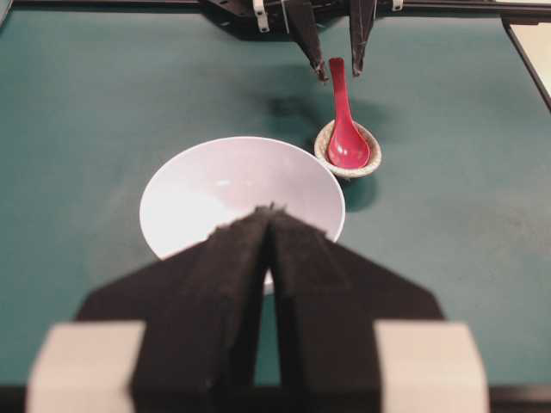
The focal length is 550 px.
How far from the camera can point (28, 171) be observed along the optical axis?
421 millimetres

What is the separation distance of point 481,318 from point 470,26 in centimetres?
36.8

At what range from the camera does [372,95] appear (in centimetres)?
49.7

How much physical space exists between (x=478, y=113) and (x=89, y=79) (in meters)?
0.35

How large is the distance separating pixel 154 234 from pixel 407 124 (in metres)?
0.25

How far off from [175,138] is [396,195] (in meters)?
0.18

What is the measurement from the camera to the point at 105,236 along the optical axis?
38.0 centimetres

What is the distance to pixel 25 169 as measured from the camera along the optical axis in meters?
0.42

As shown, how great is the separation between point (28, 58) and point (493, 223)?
1.448ft

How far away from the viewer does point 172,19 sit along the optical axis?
0.58 metres

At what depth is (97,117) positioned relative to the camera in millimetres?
465

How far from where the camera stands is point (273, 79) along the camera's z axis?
508 millimetres

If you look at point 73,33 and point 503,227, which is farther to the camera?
point 73,33

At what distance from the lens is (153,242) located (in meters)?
0.32

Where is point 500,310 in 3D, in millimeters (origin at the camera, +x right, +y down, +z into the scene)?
(149, 68, 347)

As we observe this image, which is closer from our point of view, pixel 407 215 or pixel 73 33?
pixel 407 215

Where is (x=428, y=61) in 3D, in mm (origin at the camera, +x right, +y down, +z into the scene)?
(160, -139, 537)

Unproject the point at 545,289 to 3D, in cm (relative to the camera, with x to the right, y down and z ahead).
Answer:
(18.4, 5.7, 35.8)

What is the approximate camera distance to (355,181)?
0.42 m

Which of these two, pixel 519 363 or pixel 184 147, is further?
pixel 184 147

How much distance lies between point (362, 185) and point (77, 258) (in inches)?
8.36
